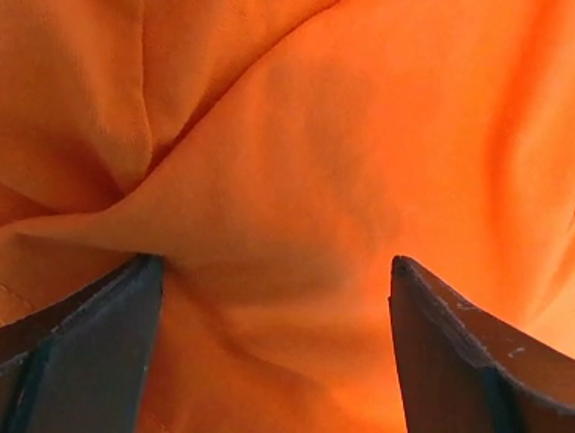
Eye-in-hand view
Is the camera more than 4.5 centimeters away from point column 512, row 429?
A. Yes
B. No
A
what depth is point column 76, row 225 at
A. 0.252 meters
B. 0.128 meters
B
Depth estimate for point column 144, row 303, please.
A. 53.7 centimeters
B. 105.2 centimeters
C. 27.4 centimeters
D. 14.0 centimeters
D
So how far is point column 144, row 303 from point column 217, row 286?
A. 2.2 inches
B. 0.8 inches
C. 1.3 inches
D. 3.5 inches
B
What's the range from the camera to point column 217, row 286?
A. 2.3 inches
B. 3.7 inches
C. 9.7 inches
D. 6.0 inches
D
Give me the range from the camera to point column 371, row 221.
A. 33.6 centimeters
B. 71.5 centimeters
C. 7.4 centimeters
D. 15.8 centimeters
D
